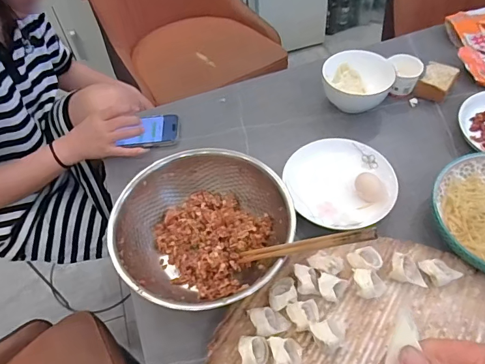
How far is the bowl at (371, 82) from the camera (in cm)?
77.5
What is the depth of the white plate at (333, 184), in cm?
65.7
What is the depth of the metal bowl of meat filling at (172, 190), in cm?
58.4
